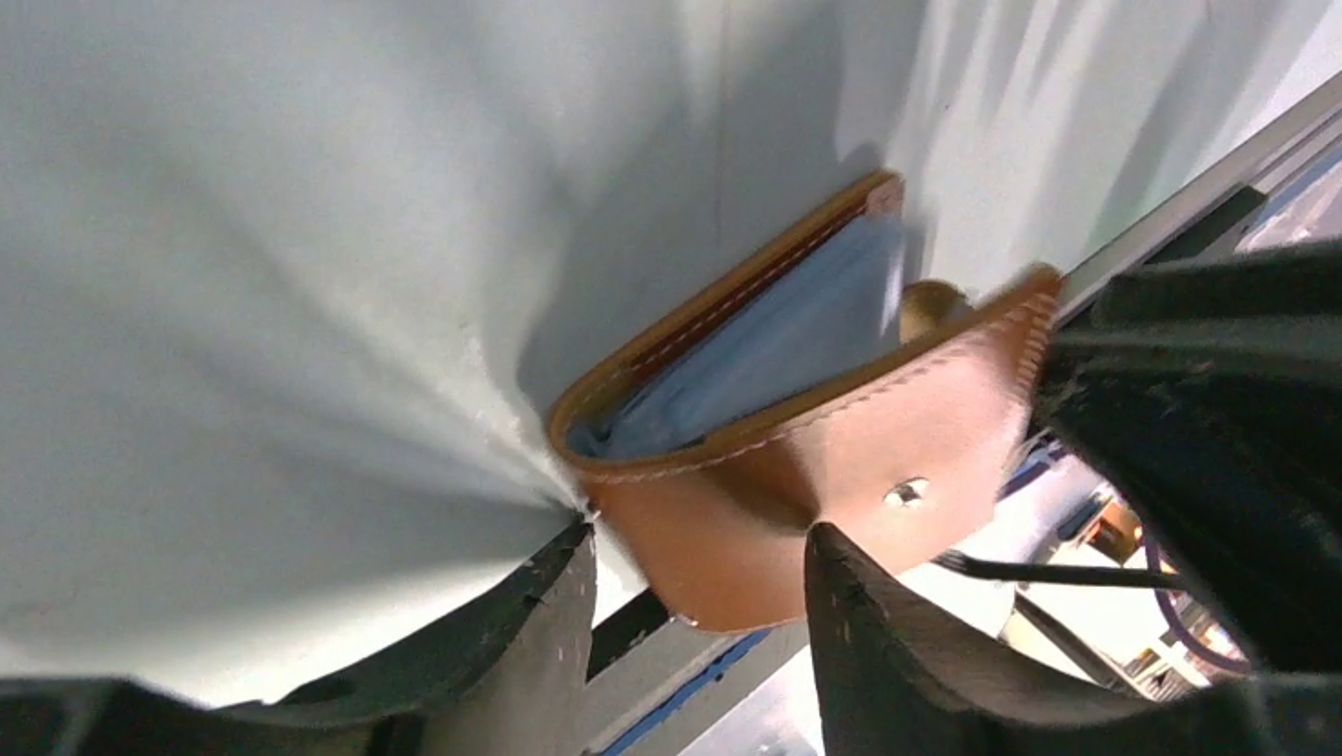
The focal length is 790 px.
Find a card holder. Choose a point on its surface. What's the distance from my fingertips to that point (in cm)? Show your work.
Where the fingertips would meet: at (692, 539), depth ≈ 14.9 cm
Card holder: at (874, 456), depth ≈ 13.3 cm
Forward = object depth − fingertip depth = 13.3 − 14.9 = -1.6 cm
Right of the fingertips ≈ 3.1 cm
Down from the fingertips ≈ -1.6 cm
Distance = √(forward² + right² + down²) = √((-1.6)² + 3.1² + (-1.6)²) = 3.8 cm
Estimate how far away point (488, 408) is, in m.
0.109
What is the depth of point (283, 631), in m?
0.112
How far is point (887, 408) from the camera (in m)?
0.122
